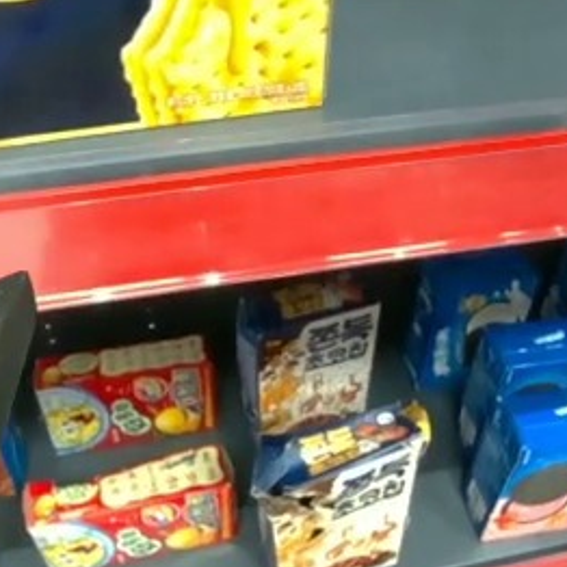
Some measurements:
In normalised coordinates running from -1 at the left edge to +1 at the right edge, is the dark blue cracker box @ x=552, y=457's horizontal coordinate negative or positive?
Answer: positive
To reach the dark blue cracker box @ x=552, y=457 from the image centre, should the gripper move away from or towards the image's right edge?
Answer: towards
